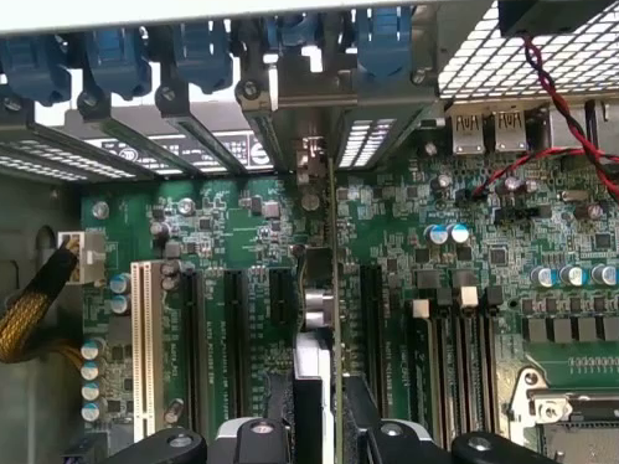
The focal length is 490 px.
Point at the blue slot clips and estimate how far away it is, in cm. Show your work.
Position in the image: (204, 51)
Edge pixels: (176, 60), (228, 54)
Size in the image = √((228 - 176)² + (60 - 54)²) = 52 px
Real size ≈ 1.2 cm
Distance = focal length · real size / size in the image = 490 · 1.2 / 52 = 11.3 cm
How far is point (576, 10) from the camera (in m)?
0.084
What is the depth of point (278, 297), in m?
0.222
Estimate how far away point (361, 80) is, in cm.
11.8
